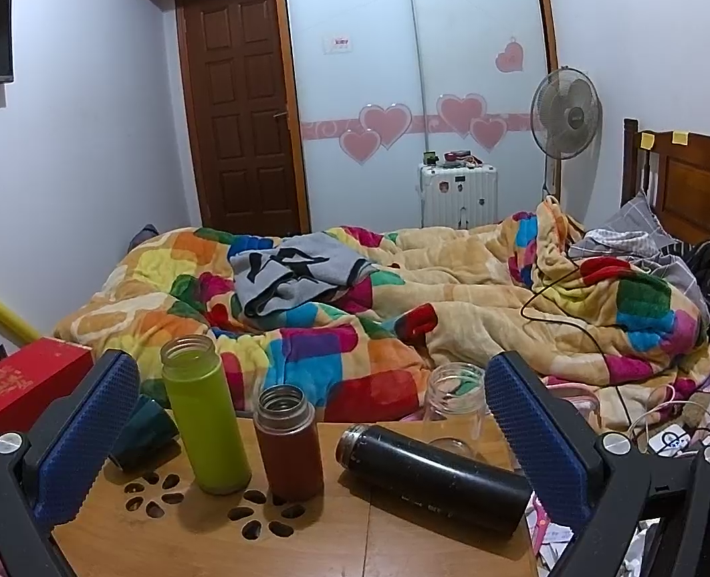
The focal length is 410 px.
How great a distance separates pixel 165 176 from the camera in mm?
2533

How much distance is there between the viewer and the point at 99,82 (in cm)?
168.4

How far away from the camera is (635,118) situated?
1.304m

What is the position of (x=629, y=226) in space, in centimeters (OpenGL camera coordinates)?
(104.2, 19.5, -129.6)

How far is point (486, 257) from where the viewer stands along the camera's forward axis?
1.085 meters

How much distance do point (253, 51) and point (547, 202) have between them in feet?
7.607

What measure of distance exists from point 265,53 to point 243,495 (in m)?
2.777

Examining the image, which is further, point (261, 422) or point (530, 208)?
point (530, 208)

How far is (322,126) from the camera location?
84.00 inches

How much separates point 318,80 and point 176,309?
1679 mm

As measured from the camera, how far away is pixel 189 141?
2.702 metres

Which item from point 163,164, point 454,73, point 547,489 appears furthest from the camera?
point 163,164

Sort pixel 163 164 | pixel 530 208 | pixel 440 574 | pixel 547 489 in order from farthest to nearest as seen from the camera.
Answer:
pixel 163 164
pixel 530 208
pixel 440 574
pixel 547 489

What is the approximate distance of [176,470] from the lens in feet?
1.395

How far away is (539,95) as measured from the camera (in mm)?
1512

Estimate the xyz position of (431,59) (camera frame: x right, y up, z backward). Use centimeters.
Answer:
(44.0, 119.9, -194.2)

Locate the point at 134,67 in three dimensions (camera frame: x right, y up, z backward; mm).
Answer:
(-1342, 1338, -2007)

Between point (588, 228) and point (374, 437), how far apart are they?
1954 mm

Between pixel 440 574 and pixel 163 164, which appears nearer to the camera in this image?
pixel 440 574

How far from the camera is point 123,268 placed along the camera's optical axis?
1.064 metres

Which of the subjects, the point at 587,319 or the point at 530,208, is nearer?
the point at 587,319

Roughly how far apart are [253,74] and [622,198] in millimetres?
2389

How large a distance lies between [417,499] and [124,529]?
0.984ft
